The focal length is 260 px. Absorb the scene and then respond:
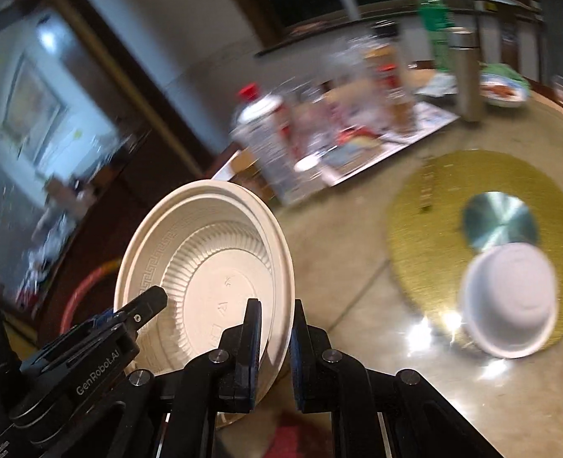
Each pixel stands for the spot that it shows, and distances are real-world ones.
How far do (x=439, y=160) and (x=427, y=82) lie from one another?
1.089ft

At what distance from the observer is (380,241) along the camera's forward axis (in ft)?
1.123

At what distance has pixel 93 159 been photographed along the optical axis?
1056 mm

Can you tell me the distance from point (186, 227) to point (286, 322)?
107 millimetres

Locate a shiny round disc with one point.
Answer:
[500, 220]

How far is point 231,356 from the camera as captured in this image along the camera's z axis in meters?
0.075

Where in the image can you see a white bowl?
[508,303]

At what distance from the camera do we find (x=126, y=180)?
1.135 metres

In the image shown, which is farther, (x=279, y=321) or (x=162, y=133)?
(x=162, y=133)

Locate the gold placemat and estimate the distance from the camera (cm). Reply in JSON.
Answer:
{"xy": [421, 207], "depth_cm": 31.8}

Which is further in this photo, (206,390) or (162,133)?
(162,133)

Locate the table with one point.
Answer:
(483, 411)

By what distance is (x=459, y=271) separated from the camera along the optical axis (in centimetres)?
24.3

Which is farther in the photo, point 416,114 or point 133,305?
point 416,114

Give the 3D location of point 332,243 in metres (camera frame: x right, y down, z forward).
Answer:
(0.075, 0.021, 0.376)

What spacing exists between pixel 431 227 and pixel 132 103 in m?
1.541

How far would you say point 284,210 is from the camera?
46.8cm

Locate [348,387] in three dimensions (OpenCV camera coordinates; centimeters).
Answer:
(1.9, 4.4, 6.1)

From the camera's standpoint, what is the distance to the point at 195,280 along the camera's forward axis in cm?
17.6

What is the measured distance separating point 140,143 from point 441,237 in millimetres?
1465

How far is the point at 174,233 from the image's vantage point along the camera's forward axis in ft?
0.562
